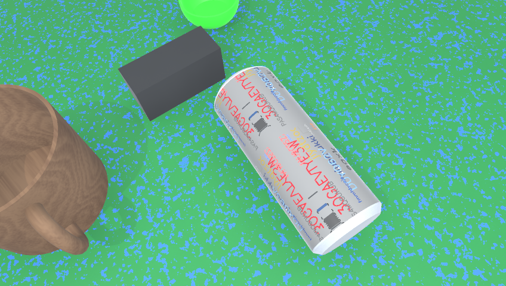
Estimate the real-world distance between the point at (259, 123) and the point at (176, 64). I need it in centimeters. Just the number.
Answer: 9.1
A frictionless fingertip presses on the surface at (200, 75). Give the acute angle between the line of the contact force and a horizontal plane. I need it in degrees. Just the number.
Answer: 0
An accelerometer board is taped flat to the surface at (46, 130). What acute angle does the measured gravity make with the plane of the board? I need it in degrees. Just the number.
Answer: 1
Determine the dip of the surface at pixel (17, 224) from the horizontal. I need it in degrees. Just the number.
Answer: 89
